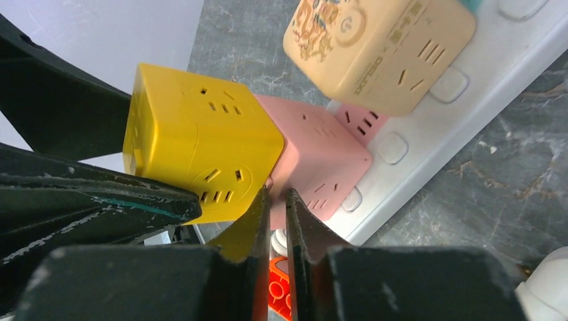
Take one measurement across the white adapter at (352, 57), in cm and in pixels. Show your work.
Actual size ~ 7.6 cm
Edges: (290, 57), (455, 57)
Size in the image = 455 - 290 = 165 px
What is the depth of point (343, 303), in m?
0.031
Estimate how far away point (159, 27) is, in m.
0.504
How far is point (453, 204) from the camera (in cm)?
16.4
